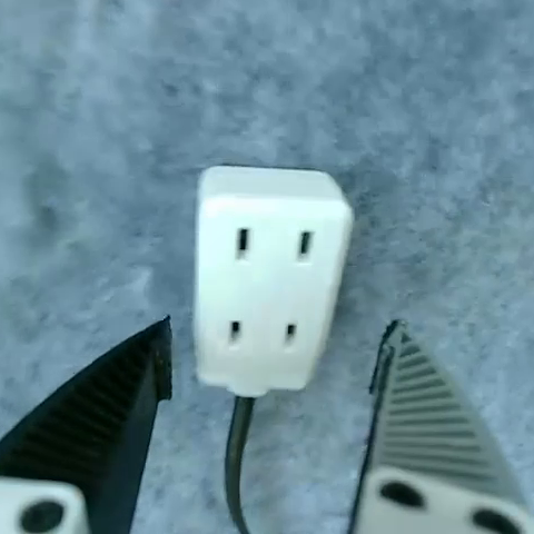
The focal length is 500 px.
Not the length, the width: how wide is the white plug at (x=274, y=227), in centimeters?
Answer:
2.9 centimeters.
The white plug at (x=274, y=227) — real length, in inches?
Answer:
2.0 inches.
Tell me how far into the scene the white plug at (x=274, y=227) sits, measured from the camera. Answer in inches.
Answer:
3.8 inches.
